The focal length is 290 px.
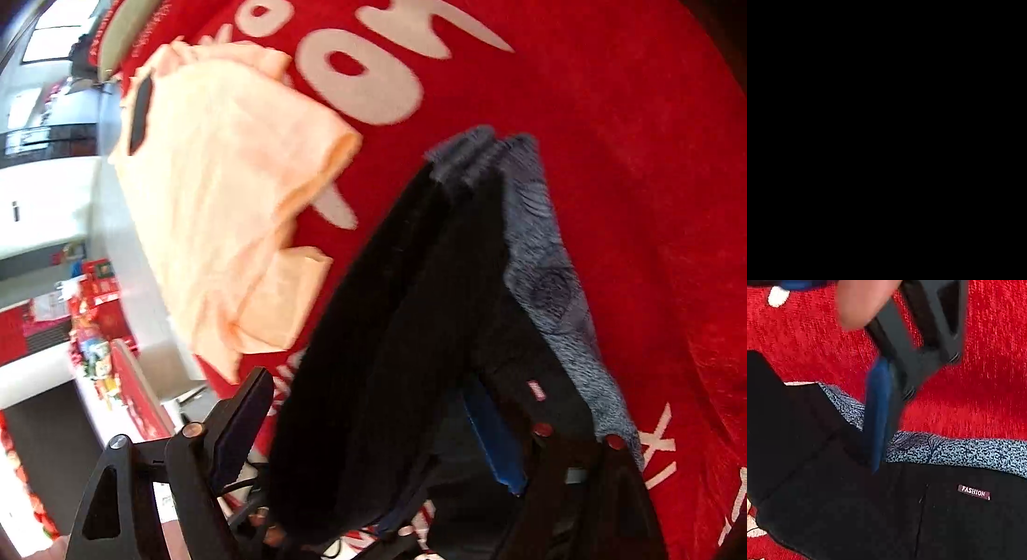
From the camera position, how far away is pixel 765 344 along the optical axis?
30.5 centimetres

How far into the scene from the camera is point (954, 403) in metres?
0.282

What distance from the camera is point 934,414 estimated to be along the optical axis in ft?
0.923

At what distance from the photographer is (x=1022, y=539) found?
6.54 inches

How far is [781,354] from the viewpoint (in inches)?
12.13

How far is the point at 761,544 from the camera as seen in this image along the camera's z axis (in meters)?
0.203

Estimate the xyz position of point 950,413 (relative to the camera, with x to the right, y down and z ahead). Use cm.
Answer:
(6.2, -0.7, 27.8)

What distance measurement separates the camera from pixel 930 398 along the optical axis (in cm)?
28.9

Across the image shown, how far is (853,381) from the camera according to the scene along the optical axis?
1.018 feet

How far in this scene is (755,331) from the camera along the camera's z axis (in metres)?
0.295

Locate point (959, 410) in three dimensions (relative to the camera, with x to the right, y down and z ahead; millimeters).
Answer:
(71, -12, 279)
